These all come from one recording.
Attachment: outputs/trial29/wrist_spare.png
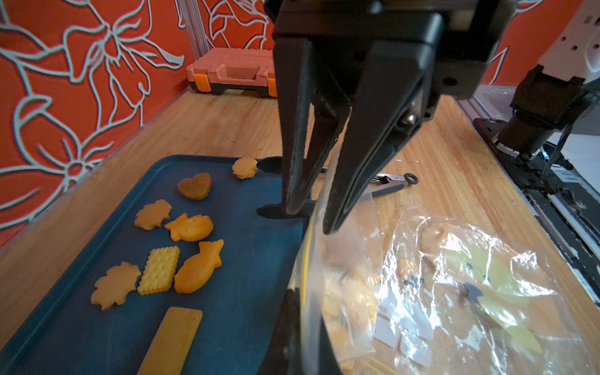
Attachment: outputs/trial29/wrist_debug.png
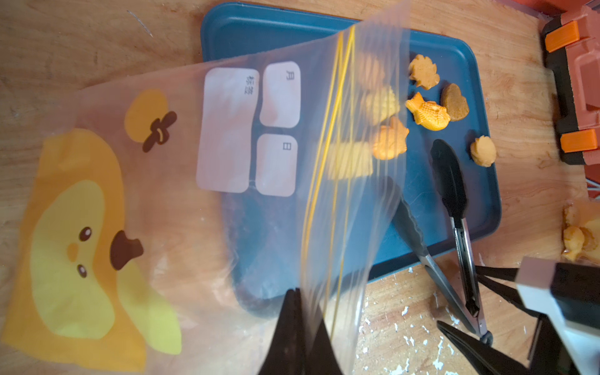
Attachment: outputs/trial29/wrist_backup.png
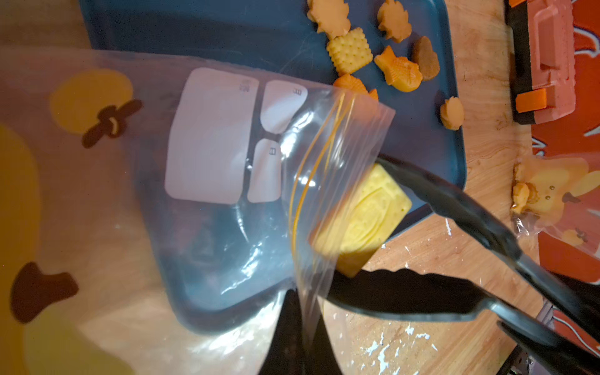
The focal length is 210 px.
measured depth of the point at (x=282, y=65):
17.5 cm.
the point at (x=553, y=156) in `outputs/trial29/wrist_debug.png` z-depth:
40.8 cm.
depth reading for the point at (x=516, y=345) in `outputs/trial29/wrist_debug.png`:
31.8 cm.
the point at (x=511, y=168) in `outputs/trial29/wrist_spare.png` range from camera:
37.3 cm.
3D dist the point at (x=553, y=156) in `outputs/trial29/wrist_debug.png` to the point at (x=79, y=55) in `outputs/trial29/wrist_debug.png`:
70.2 cm.
